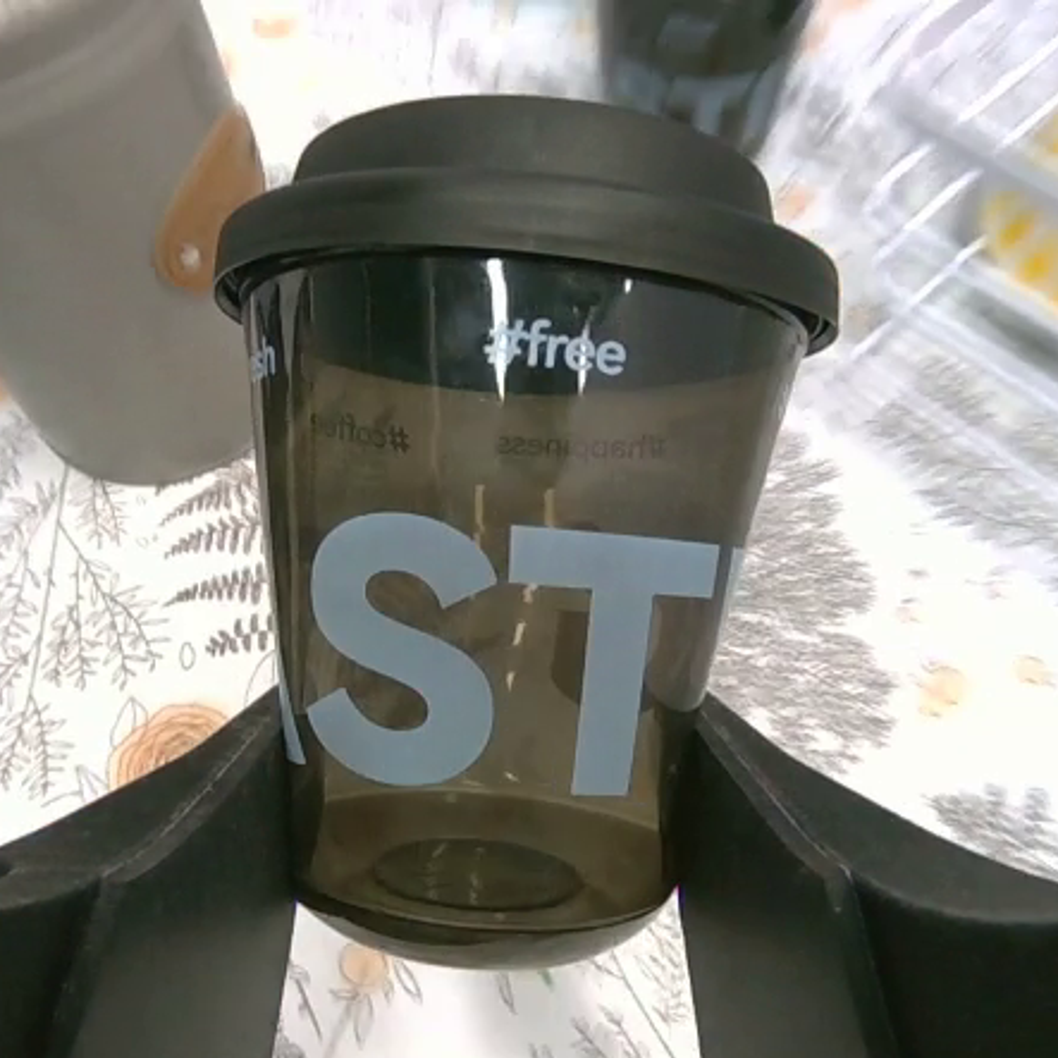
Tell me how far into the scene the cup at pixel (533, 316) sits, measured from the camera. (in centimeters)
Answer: Approximately 10.0 cm.
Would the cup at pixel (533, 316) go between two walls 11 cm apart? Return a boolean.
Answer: true
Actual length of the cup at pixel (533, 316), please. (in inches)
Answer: Approximately 4.1 in.
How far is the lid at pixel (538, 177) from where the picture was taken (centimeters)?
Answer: It's roughly 9.5 cm from the lens.
